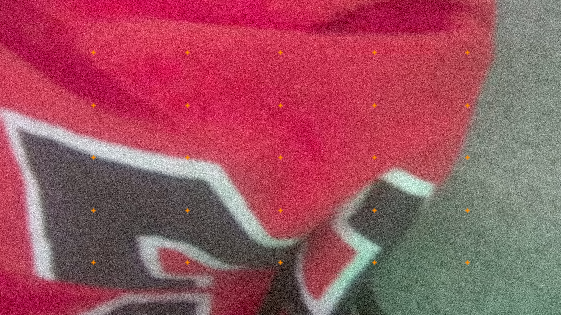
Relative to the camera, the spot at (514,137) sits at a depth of 91 millimetres.
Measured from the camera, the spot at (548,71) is 91 millimetres away.
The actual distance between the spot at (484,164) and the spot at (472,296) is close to 25 millimetres.
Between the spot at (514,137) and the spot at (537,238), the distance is 20 millimetres.
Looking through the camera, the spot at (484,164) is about 91 millimetres away.
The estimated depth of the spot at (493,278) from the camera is 89 millimetres.
